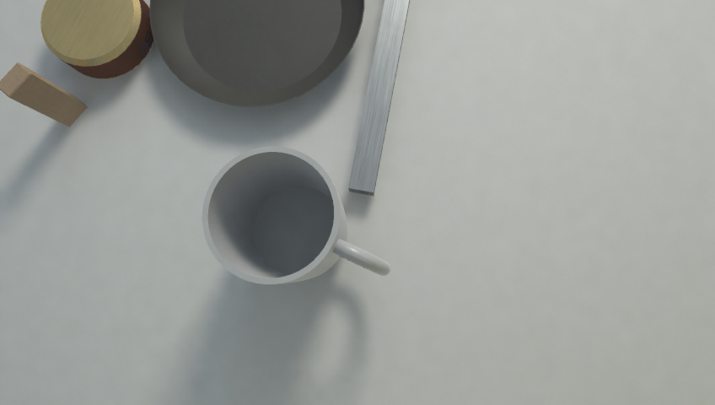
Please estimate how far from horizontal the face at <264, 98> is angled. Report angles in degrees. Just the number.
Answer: 43
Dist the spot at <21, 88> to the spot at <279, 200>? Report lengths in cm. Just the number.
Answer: 20
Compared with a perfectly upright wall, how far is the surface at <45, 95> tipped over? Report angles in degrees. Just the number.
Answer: 0
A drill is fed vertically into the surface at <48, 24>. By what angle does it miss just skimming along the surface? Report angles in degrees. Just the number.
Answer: 90
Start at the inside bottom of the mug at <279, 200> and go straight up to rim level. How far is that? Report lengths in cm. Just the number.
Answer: 11
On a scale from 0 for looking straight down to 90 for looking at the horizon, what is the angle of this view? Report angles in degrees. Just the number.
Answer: 9
